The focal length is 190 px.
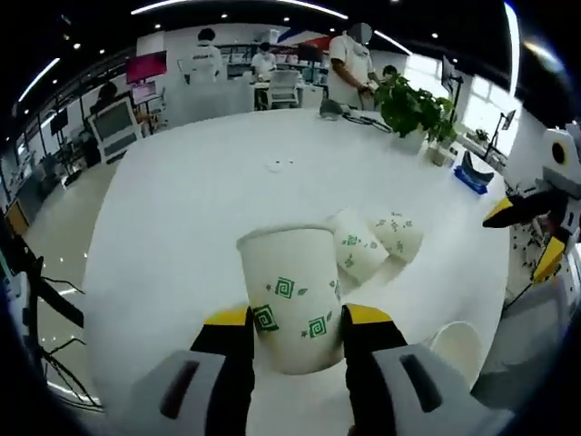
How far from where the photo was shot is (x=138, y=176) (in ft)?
1.29

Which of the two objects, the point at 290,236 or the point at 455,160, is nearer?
the point at 290,236

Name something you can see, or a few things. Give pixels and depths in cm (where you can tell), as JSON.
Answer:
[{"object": "upright cup", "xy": [458, 351]}, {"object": "white table", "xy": [201, 208], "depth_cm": 31.9}, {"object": "potted plant", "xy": [413, 105], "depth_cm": 49.2}]

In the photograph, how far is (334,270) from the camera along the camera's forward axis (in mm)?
108

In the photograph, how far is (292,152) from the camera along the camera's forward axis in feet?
1.66

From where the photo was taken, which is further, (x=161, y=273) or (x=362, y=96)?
(x=362, y=96)

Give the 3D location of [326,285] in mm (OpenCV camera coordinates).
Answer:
(17, 37, 98)

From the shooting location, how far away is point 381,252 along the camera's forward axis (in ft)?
0.70

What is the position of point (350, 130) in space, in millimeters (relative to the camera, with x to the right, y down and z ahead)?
(238, -369, 730)

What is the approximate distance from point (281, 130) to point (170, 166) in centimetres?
40.6

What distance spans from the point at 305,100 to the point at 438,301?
314.1cm

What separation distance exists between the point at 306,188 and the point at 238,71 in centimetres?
494.0

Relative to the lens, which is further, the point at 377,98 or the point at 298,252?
the point at 377,98

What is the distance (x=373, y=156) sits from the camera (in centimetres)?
54.5

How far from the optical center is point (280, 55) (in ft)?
12.35

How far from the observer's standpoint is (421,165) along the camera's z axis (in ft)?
1.83

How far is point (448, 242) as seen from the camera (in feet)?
0.98

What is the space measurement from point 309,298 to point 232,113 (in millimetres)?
950
